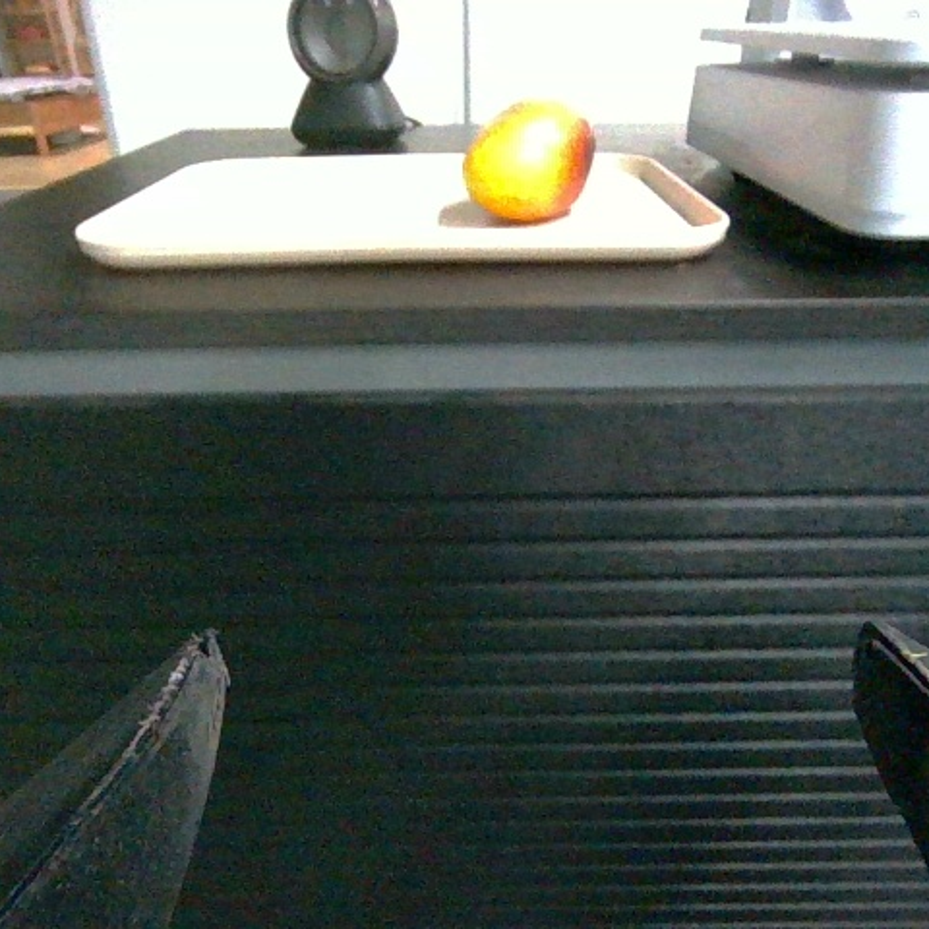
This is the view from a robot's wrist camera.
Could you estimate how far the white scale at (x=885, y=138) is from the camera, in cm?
30.0cm.
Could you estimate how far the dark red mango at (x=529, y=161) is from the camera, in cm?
38.1cm.
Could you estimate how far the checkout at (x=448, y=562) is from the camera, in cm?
35.5cm.
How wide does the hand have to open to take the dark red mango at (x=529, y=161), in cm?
6.2cm.
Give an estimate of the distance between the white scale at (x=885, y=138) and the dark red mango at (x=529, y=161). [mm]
156mm.
